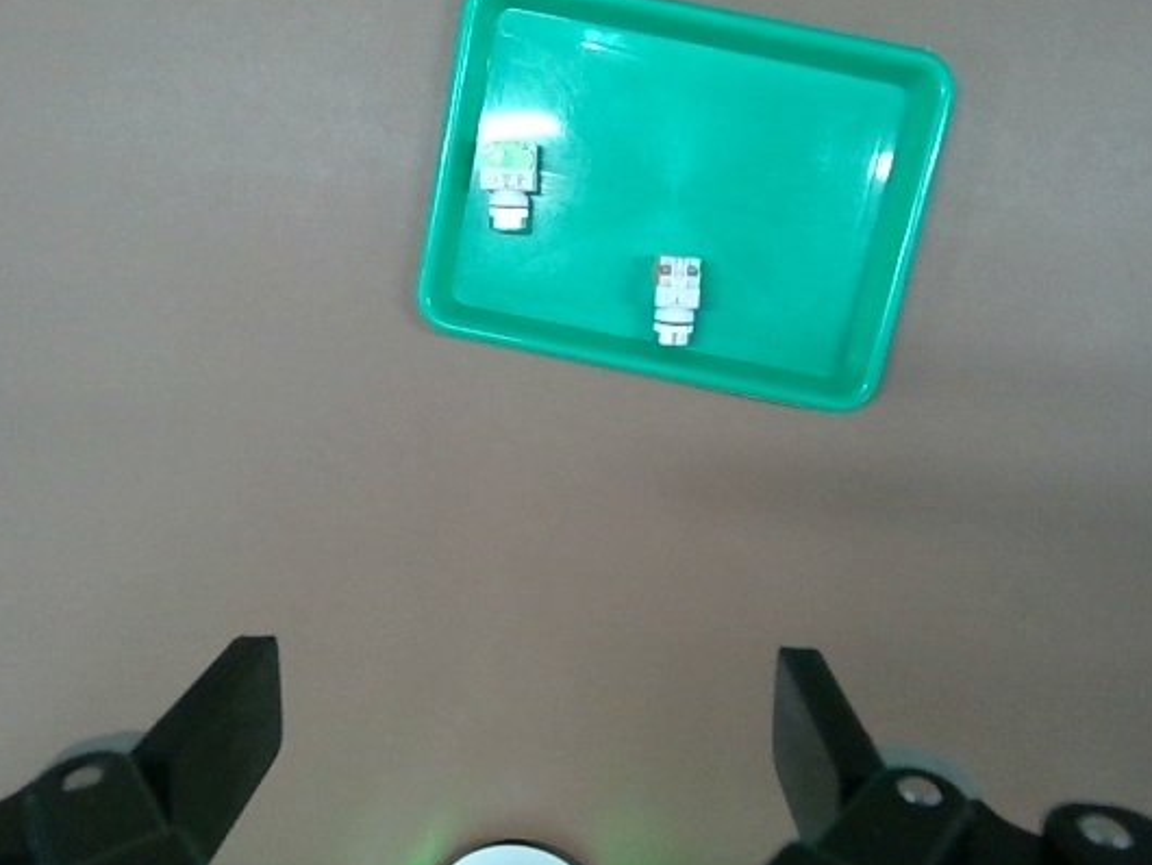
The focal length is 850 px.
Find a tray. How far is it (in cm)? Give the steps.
Location: (759, 148)
Opposite edges: (442, 144), (916, 239)
Span in pixels = √((916 - 442)² + (239 - 144)²) = 483 px
Actual span ≈ 33.5 cm
Distance from the camera = focal length × actual span / span in pixels = 850 × 33.5 / 483 = 59.0 cm
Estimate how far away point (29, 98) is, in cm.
61.1
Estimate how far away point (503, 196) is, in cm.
58.5
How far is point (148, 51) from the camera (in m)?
0.60
